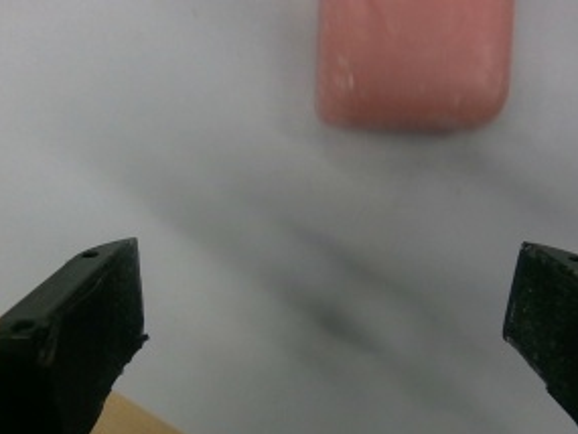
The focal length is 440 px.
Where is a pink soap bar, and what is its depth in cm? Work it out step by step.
Pixel: (412, 53)
Edge pixels: (319, 64), (508, 64)
Apparent size = 508 - 319 = 189 px
True size: about 5.3 cm
Depth = focal length * true size / apparent size = 440 * 5.3 / 189 = 12.3 cm
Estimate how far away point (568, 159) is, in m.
0.151
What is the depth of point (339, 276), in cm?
15.6
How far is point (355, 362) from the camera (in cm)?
15.8
